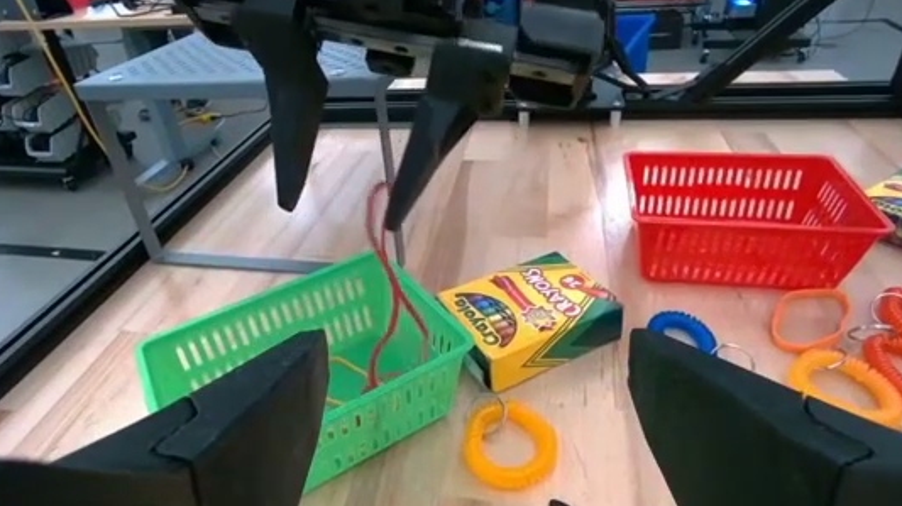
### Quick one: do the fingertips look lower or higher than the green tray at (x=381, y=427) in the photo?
higher

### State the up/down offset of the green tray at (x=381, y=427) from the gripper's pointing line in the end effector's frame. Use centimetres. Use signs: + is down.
11.8

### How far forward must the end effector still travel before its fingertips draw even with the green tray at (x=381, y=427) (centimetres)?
13.5

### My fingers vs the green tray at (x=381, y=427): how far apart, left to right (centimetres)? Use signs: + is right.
-3.6

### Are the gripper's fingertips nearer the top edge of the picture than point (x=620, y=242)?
no

